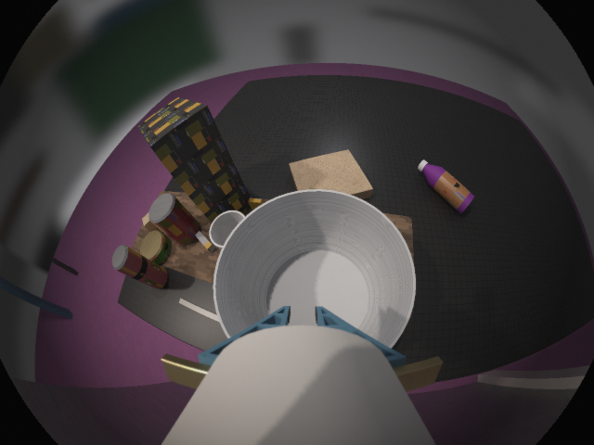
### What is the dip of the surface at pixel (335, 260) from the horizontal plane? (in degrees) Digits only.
0

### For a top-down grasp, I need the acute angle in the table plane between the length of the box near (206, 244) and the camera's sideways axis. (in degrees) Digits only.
40

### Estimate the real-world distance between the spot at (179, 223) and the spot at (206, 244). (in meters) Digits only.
0.072

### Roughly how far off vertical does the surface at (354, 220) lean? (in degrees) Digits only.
3

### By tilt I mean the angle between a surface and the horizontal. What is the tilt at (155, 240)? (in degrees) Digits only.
0

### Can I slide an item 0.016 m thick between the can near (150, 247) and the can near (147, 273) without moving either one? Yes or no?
No

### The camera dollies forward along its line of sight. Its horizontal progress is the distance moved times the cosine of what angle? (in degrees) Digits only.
59

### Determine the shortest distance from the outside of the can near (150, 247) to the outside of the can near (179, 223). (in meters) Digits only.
0.016

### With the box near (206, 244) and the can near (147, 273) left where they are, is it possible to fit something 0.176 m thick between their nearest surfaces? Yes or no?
No

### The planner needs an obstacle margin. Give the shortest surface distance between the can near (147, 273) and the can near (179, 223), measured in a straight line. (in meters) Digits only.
0.068

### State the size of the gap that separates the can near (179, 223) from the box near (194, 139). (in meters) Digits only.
0.024

